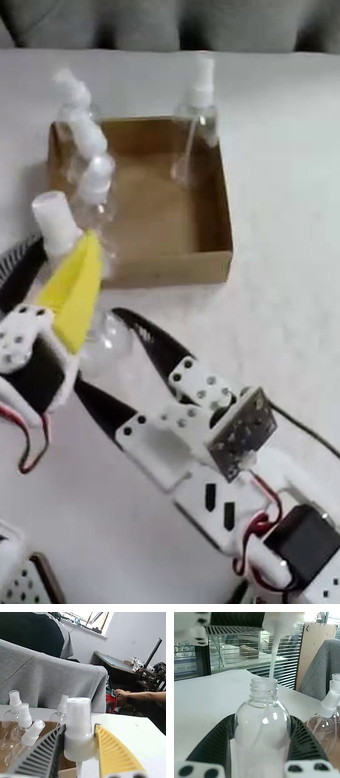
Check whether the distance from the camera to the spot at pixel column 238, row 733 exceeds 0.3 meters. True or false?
False.
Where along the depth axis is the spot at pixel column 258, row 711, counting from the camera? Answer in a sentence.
The range from the camera to the spot at pixel column 258, row 711 is 0.11 meters.
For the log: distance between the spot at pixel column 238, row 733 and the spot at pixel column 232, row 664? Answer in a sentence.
Measured point to point, the spot at pixel column 238, row 733 and the spot at pixel column 232, row 664 are 0.78 meters apart.
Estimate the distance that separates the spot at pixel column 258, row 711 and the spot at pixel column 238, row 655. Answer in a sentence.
Between the spot at pixel column 258, row 711 and the spot at pixel column 238, row 655, the distance is 0.81 meters.
